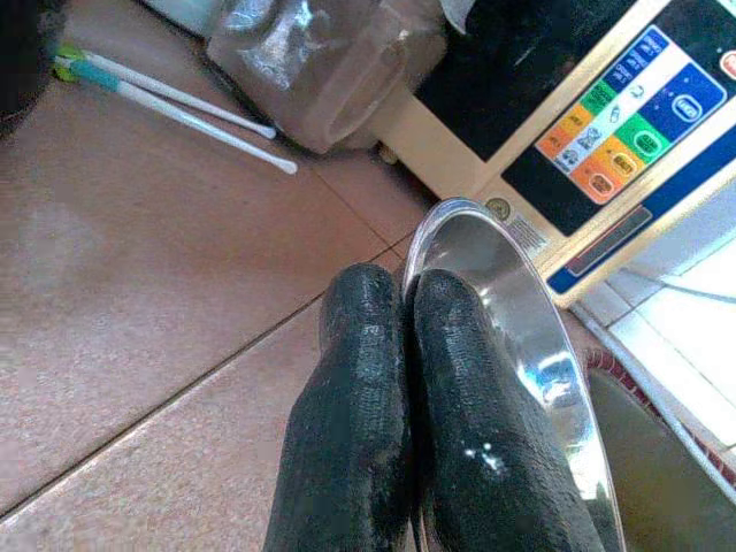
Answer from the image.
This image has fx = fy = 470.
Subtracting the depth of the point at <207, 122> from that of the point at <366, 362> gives -7 in.
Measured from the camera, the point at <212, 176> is 9 in away.
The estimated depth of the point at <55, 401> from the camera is 5 in.
